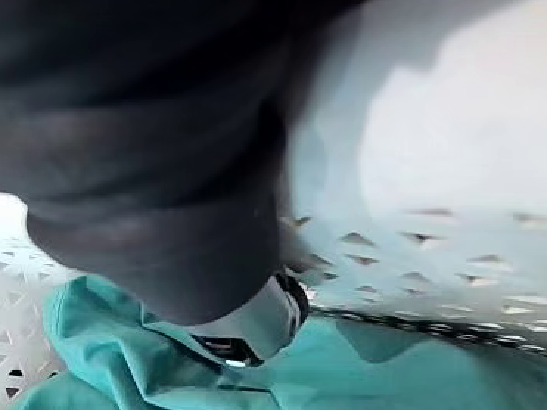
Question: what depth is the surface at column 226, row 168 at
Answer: 6.2 centimetres.

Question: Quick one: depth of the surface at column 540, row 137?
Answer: 5.9 centimetres.

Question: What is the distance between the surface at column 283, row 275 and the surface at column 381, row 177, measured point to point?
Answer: 3.5 centimetres.

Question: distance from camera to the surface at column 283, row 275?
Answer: 9.6 centimetres.

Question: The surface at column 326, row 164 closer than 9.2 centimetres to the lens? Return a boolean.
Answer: True

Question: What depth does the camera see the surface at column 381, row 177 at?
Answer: 7.0 centimetres.

